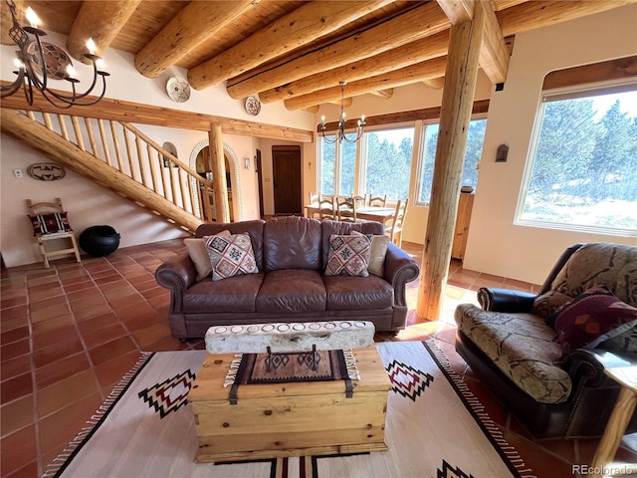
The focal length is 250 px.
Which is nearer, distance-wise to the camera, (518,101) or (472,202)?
(518,101)

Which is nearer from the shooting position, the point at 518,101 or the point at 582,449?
the point at 582,449

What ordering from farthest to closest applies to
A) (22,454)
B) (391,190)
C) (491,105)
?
(391,190) > (491,105) > (22,454)

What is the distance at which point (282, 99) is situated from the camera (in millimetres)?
4719

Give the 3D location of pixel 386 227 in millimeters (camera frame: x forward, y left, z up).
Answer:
(3938, -1063, 178)

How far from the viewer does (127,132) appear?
3721mm

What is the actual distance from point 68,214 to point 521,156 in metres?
6.54

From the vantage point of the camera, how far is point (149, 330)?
89.0 inches

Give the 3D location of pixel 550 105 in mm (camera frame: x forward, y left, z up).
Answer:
(2924, -2690, 1550)

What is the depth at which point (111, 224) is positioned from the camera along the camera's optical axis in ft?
14.6

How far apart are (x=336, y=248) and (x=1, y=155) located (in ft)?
15.5

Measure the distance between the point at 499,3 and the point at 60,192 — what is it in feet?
19.5

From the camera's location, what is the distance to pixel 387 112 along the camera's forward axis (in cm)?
495

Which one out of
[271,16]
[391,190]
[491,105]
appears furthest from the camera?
[391,190]

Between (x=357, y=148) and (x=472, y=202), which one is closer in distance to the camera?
(x=472, y=202)

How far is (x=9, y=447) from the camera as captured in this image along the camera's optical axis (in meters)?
1.30

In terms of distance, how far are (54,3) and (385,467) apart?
15.3 feet

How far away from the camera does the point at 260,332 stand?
1.22 meters

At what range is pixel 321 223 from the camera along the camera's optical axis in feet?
8.54

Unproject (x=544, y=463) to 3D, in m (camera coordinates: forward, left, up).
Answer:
(1.24, -1.11, -1.10)

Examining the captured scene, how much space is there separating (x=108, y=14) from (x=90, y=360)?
9.64 feet

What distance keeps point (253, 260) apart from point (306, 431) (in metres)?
1.47

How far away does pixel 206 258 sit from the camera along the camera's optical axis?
224 centimetres
